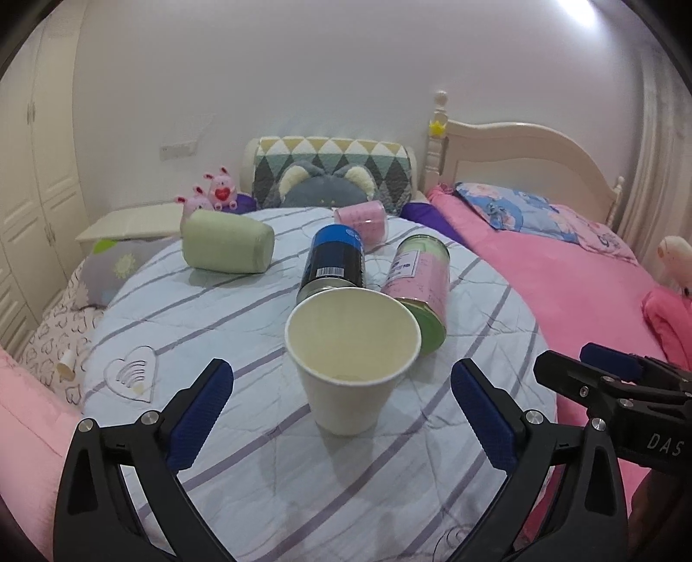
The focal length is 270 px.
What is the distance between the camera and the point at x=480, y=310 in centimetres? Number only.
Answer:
28.5
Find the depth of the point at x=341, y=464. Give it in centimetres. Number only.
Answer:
14.9
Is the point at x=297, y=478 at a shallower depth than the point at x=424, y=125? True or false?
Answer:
true
